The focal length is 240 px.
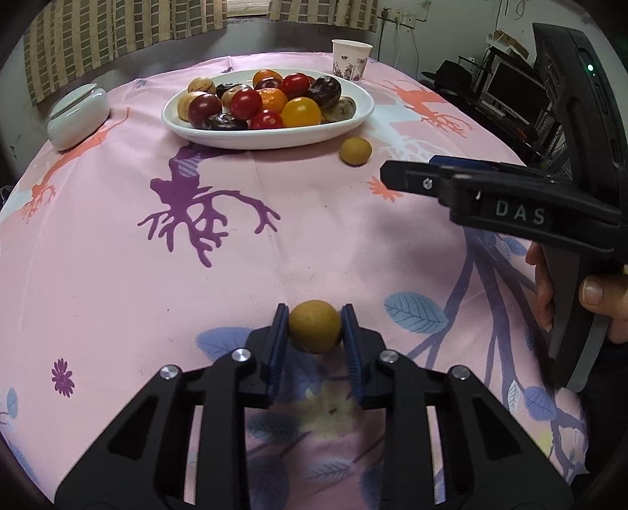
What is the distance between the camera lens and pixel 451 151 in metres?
0.252

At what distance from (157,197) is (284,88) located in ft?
0.546

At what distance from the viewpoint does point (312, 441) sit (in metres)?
0.088

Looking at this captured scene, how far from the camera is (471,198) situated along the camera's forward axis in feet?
0.243

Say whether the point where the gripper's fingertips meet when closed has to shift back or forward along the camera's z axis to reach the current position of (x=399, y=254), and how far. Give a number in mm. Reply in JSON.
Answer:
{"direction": "forward", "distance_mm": 29}

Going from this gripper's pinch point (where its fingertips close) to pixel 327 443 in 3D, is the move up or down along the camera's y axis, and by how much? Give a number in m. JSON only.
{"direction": "down", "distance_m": 0.059}

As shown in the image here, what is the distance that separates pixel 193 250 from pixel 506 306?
23.4 centimetres

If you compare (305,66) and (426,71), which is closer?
(305,66)

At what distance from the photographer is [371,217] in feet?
0.577

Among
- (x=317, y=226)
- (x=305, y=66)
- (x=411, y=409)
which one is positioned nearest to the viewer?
(x=411, y=409)

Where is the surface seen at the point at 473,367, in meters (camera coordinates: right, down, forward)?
(0.100, 0.075, 0.113)

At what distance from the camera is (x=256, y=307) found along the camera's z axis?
12.9 centimetres

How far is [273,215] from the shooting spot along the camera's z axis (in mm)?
167

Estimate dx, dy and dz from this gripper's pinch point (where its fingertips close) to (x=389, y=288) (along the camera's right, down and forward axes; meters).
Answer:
(0.047, -0.010, 0.013)

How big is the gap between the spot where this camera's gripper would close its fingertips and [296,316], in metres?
0.022

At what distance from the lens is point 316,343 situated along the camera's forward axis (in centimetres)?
10.6

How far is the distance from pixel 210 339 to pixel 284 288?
0.051m

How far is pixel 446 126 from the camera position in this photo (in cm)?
29.1

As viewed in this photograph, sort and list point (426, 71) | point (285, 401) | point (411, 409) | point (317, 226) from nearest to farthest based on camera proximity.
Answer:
point (411, 409), point (285, 401), point (317, 226), point (426, 71)

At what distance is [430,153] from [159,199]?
11.14 inches

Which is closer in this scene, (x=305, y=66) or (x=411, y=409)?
(x=411, y=409)

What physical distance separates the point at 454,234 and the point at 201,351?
7.89 inches

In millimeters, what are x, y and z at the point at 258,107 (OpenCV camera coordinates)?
(-50, -127, 187)

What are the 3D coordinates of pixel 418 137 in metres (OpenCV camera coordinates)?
(0.131, -0.139, 0.260)

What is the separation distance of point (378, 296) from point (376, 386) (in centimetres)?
7.5

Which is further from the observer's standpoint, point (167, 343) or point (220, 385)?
point (167, 343)

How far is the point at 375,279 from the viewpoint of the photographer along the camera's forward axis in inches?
5.74
